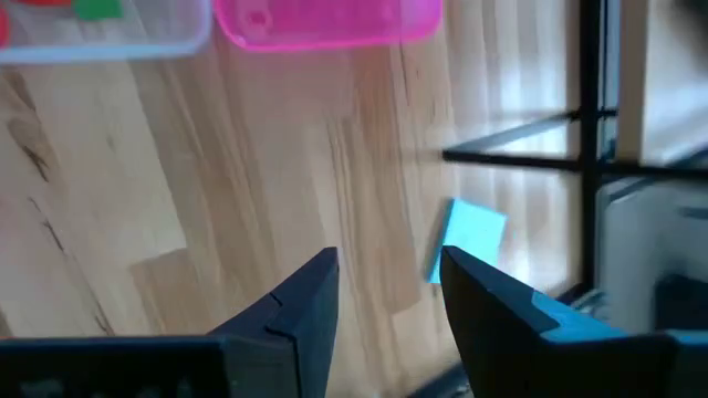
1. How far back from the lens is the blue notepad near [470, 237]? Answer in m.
0.341 meters
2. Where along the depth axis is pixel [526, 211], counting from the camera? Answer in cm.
38.6 centimeters
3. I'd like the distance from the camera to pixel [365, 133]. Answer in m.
0.269 meters
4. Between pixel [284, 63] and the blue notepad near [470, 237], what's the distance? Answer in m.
0.224 meters
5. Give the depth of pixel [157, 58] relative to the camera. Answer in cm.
19.3 centimeters
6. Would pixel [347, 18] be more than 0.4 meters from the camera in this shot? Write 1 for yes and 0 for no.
0
